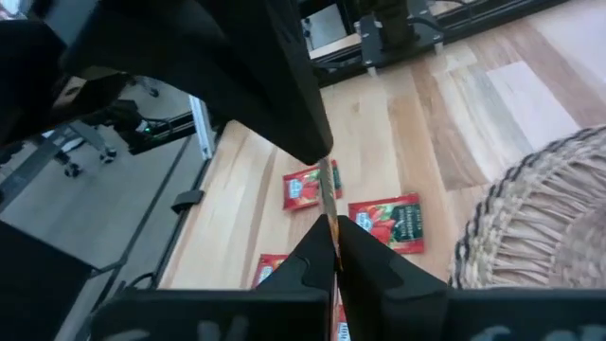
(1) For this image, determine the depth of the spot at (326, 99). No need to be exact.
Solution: 21 in
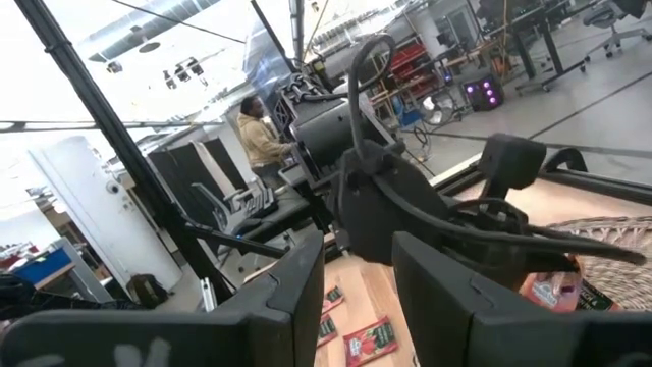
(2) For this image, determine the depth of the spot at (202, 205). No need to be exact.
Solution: 146 in
